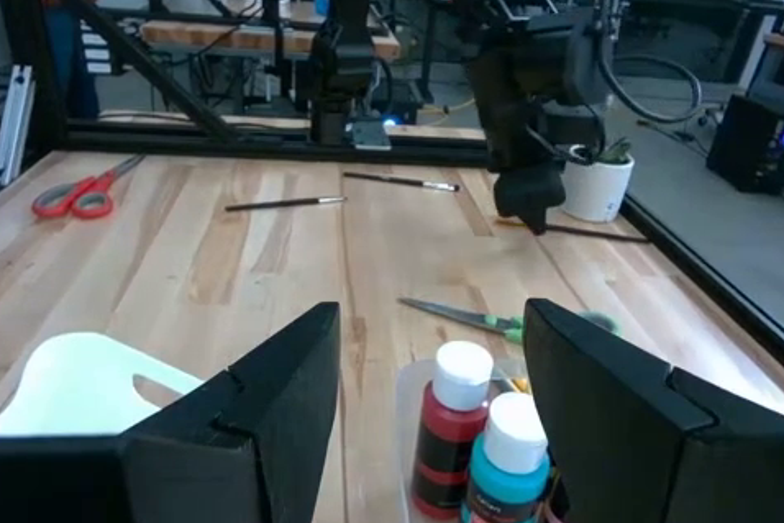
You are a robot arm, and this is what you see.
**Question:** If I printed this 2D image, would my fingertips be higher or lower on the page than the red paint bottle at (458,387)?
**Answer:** Higher

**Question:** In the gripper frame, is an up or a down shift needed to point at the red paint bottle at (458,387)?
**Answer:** Down

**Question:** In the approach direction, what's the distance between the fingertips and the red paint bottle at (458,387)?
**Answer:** Approx. 107 millimetres

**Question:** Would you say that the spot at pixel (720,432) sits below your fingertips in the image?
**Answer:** Yes

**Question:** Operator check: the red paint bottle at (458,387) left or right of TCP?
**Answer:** Right

